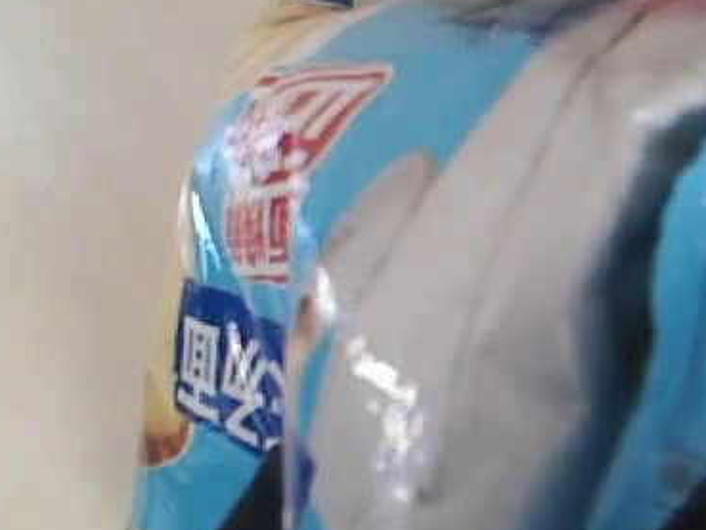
Say the depth of the blue bag @ (427, 320). I need it in millimetres.
71 mm
How much distance separates the camera from the point at (416, 176), in millimetres?
81 mm
camera to the point at (123, 245) distance pls
I need it in millimetres.
237 mm
How far does the point at (664, 240) lie from the point of view of this shot, in millimetres?
66 mm
